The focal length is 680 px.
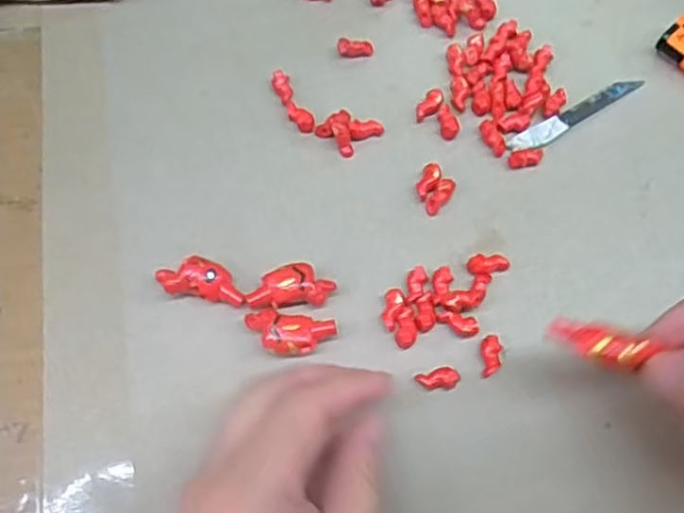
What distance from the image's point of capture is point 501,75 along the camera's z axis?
35.2 centimetres

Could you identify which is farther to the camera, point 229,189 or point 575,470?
point 229,189

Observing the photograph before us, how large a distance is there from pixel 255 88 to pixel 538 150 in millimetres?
145

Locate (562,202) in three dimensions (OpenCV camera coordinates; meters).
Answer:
(0.106, -0.026, 0.326)

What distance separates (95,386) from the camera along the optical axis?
286 mm

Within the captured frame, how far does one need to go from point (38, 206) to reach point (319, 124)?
0.140 metres

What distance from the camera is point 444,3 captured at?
1.203 feet

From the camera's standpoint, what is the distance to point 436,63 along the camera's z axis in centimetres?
35.6

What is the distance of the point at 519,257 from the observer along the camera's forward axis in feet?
1.028

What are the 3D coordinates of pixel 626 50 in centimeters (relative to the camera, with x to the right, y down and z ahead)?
(15.1, -10.9, 36.3)

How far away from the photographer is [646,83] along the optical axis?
353mm

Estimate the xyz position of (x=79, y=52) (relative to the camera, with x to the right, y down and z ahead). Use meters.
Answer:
(-0.136, -0.105, 0.358)

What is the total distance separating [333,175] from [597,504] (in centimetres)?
18.9

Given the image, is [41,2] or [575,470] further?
[41,2]

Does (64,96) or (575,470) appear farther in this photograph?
(64,96)

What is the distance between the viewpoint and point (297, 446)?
8.23 inches

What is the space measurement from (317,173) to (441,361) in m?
0.110

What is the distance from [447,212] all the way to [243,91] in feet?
0.397

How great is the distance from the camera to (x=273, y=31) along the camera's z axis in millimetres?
365

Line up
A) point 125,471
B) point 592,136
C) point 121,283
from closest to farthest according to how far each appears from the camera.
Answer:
1. point 125,471
2. point 121,283
3. point 592,136

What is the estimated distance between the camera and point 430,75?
35.2cm

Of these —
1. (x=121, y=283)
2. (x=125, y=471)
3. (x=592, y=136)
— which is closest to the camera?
(x=125, y=471)

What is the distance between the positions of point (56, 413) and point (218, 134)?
149mm
